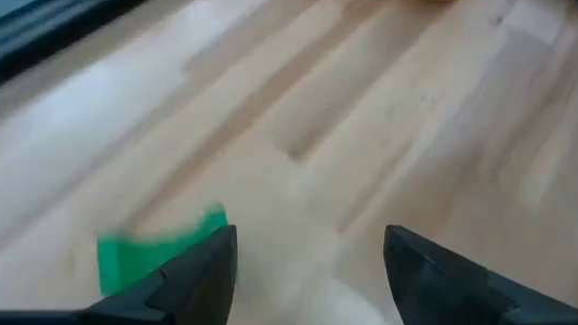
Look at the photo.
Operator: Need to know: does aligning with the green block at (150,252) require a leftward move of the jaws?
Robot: yes
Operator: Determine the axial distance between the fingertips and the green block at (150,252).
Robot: 1.9 inches
